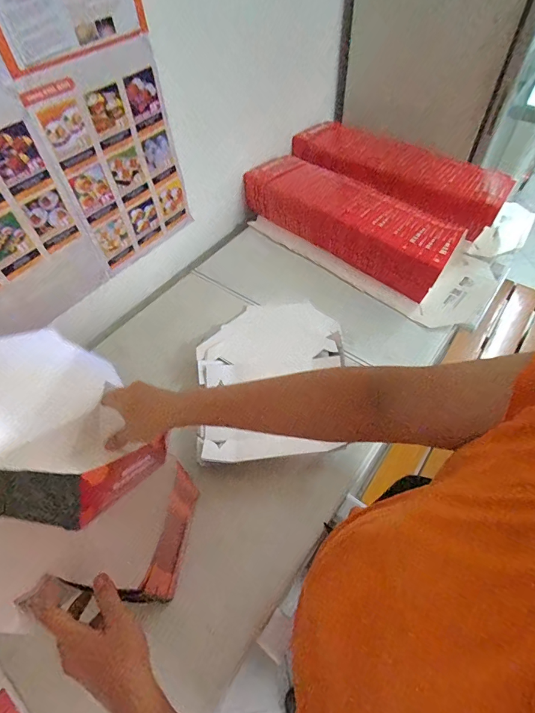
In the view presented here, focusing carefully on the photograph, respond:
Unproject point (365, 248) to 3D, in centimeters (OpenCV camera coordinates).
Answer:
(25.3, -27.8, 95.7)

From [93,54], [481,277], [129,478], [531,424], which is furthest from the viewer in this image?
[481,277]

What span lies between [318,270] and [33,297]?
670 mm

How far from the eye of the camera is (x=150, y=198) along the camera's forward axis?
2.982ft

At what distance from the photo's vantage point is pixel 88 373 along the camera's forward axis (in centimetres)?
54.9

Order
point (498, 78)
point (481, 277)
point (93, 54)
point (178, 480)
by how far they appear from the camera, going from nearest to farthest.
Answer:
1. point (178, 480)
2. point (93, 54)
3. point (481, 277)
4. point (498, 78)

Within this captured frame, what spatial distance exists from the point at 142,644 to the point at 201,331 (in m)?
0.654

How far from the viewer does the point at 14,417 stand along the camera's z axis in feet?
1.461

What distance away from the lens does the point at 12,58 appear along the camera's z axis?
0.578 m

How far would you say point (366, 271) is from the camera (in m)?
1.003

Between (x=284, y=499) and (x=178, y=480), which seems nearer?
(x=178, y=480)

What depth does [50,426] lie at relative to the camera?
0.480 metres

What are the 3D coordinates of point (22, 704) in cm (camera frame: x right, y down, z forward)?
(-35.4, 50.3, 53.6)

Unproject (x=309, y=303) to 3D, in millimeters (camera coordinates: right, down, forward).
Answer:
(107, -133, 937)

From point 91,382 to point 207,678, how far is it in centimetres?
47.6

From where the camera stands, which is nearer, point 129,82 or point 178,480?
point 178,480

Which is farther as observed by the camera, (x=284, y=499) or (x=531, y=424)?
(x=284, y=499)

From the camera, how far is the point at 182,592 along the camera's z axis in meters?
0.608

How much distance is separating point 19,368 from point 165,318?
0.476 metres

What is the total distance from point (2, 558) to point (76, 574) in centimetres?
10.5

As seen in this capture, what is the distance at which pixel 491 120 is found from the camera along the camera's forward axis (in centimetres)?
163.8

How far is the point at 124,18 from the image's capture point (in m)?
0.680

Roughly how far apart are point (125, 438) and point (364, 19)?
1.162m
